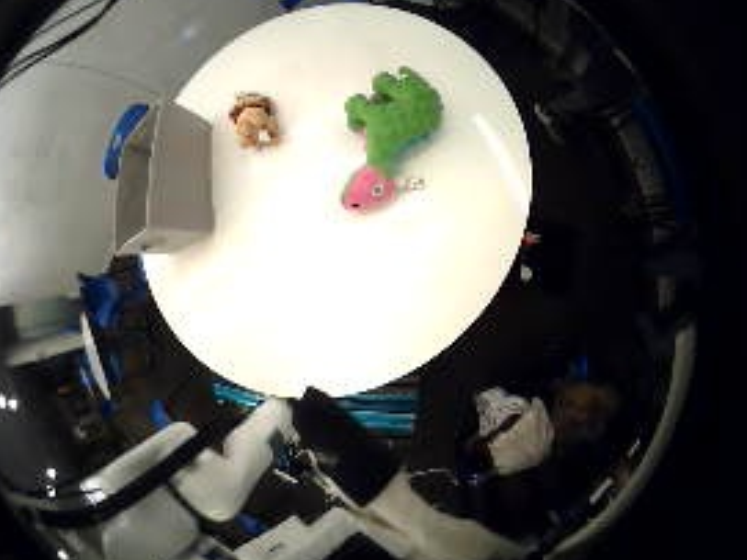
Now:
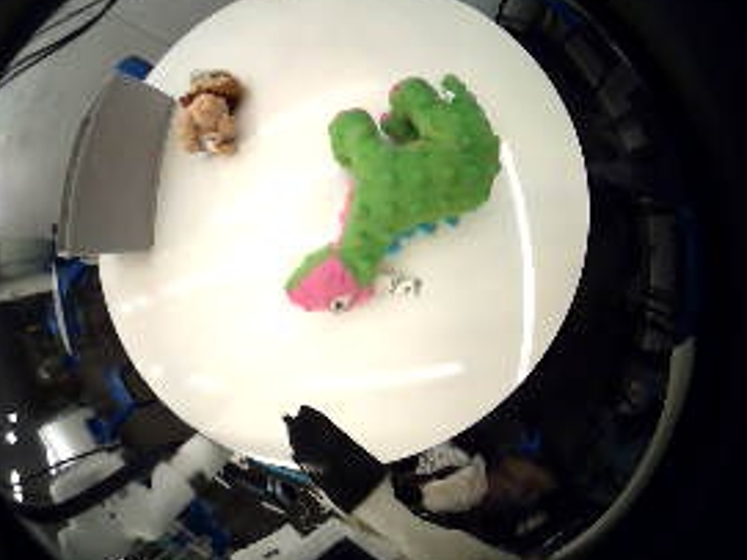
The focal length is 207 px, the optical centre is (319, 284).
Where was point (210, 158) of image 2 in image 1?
[261, 150]
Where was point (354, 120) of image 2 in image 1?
[358, 98]
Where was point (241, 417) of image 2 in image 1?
[312, 348]
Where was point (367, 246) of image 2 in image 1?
[385, 157]
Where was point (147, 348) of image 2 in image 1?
[210, 325]
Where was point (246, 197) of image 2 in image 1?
[295, 166]
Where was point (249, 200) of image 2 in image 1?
[297, 167]
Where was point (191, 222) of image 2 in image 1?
[251, 196]
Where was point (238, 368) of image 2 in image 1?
[307, 294]
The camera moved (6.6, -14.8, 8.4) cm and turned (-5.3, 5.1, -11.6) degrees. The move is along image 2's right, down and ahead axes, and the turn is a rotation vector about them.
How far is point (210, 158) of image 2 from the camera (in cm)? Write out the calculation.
Same point in image 1: (261, 150)
Lens distortion: too large to triangulate
Depth by eye ≈ 25.6 cm
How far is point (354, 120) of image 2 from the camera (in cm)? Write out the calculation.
Same point in image 1: (358, 98)
Lens distortion: too large to triangulate
Depth by eye ≈ 12.5 cm
